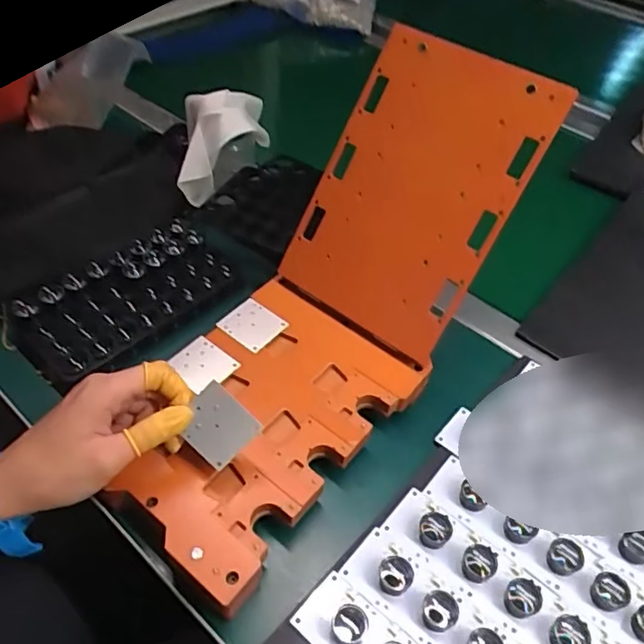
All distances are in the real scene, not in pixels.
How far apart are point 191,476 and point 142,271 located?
0.220 m

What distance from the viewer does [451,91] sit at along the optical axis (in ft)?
1.490

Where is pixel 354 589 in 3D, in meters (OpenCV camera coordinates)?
(0.022, 0.182, 0.384)

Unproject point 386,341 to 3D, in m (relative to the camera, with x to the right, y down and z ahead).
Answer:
(0.055, 0.017, 0.485)

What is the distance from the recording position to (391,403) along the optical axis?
45.8cm

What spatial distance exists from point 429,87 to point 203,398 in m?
0.304

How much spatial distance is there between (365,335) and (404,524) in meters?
0.160

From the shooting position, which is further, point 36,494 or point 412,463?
point 412,463

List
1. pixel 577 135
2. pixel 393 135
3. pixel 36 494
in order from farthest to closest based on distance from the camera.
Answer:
pixel 577 135 > pixel 393 135 > pixel 36 494

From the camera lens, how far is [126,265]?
532 mm

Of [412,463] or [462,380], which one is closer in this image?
[412,463]

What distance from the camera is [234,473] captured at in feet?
1.340

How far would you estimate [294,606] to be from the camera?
377 millimetres

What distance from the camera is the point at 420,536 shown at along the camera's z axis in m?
0.411

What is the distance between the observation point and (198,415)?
38.6 centimetres

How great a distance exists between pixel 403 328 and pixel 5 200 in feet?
1.443

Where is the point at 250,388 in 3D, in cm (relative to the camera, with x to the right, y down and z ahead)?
(-5.8, 5.3, 45.7)

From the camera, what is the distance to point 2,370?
19.08 inches

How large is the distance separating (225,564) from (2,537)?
0.468 ft

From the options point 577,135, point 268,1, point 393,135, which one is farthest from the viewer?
point 268,1

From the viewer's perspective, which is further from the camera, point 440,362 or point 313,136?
point 313,136

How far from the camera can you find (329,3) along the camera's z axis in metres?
0.970

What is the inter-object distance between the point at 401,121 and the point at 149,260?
26.4 centimetres
